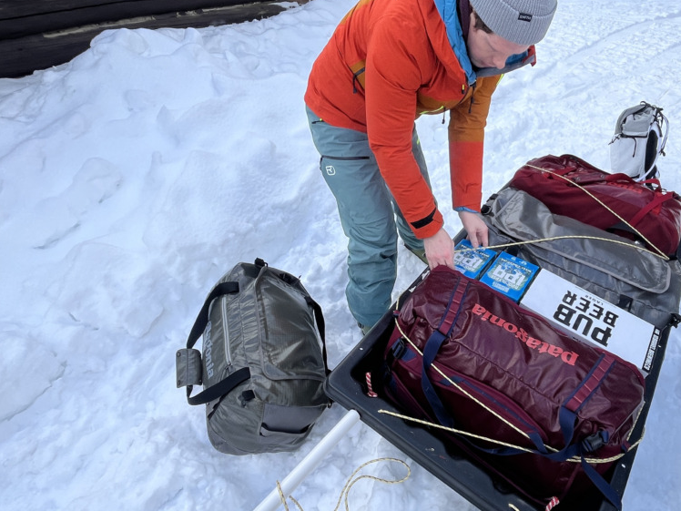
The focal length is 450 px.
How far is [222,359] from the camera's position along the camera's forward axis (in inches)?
72.3

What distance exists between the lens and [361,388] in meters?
1.68

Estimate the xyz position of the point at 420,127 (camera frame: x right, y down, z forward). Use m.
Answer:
(0.75, -1.17, 4.04)

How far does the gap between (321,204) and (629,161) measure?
2.21 m

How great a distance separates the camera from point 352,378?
5.61ft

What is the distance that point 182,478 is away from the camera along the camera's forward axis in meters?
1.84

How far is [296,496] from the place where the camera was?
1.75 metres

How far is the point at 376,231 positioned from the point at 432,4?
0.96 metres

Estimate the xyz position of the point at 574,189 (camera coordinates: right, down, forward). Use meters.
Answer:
(1.26, -0.35, 2.25)

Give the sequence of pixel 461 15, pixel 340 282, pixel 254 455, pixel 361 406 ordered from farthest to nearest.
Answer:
pixel 340 282 → pixel 254 455 → pixel 361 406 → pixel 461 15

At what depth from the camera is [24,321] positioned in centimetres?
236

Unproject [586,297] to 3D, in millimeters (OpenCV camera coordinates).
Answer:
(1042, 177, 1757)

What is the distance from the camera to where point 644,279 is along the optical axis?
187cm

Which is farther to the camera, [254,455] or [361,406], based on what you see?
[254,455]

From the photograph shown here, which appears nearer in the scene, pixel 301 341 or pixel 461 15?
pixel 461 15

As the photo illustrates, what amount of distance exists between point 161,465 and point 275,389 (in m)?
0.60

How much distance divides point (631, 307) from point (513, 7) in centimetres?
140

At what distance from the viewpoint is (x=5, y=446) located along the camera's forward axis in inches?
78.0

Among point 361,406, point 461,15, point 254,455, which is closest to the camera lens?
point 461,15

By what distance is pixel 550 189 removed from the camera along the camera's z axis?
7.54 feet

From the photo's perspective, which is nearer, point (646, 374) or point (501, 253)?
point (646, 374)

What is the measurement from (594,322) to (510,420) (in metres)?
0.60

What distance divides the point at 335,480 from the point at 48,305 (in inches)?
65.6
